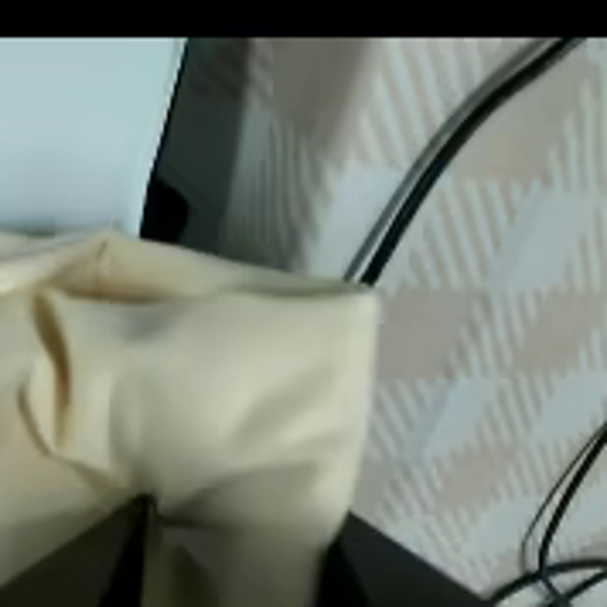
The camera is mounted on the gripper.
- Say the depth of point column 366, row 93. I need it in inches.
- about 9.5 inches
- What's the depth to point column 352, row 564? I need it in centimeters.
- about 15.3 centimeters
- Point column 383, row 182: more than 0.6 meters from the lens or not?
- no
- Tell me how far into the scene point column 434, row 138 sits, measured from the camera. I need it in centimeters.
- about 26.5 centimeters
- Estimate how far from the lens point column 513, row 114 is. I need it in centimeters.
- about 28.1 centimeters
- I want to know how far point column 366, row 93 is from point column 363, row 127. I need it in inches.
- about 0.4 inches
